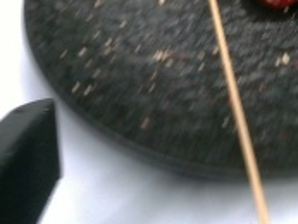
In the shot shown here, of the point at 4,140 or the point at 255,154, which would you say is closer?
the point at 4,140

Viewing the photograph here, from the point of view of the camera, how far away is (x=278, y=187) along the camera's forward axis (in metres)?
0.16

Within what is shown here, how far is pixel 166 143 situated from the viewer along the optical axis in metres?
0.15

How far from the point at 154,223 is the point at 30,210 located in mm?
81

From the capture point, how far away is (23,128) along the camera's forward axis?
80 millimetres

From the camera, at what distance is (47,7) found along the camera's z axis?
185mm

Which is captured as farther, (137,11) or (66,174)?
(137,11)

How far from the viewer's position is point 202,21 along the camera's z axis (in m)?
0.20

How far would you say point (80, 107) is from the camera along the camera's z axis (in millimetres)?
154

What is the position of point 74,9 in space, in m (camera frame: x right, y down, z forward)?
(-0.038, -0.052, 0.189)

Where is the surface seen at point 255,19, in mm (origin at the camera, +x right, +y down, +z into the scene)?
(58, -50, 200)

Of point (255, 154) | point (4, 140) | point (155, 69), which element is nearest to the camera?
point (4, 140)

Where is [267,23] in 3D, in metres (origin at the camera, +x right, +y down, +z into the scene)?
(0.064, -0.048, 0.198)

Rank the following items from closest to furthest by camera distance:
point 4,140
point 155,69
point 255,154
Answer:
point 4,140
point 255,154
point 155,69

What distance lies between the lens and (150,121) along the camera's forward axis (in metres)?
0.16

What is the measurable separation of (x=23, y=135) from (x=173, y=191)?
0.312ft

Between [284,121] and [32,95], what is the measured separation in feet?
0.39

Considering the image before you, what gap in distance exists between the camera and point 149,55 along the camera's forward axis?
0.18 m

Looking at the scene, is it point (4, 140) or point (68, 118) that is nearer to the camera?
point (4, 140)

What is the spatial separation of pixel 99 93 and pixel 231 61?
6.9 centimetres

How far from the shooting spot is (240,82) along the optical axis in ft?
0.58

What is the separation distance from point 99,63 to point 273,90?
82mm

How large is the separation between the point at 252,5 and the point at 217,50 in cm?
4.0
